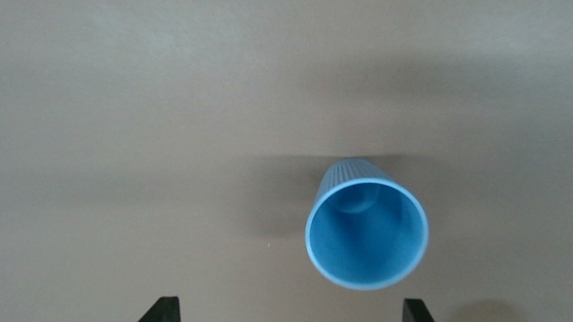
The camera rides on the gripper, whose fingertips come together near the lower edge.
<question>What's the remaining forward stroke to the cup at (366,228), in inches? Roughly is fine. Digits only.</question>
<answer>7</answer>
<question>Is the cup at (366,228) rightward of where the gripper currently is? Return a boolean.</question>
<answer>True</answer>
